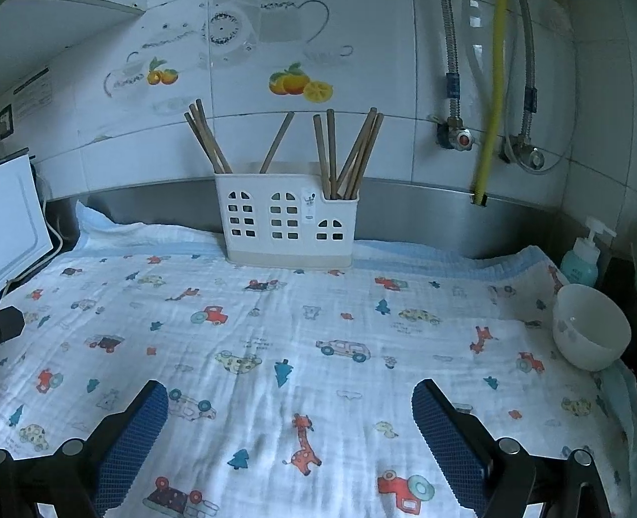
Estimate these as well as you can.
pixel (x=59, y=104) depth ... 43.0 cm
pixel (x=439, y=409) depth ... 8.4 cm
pixel (x=260, y=358) depth ... 28.6 cm
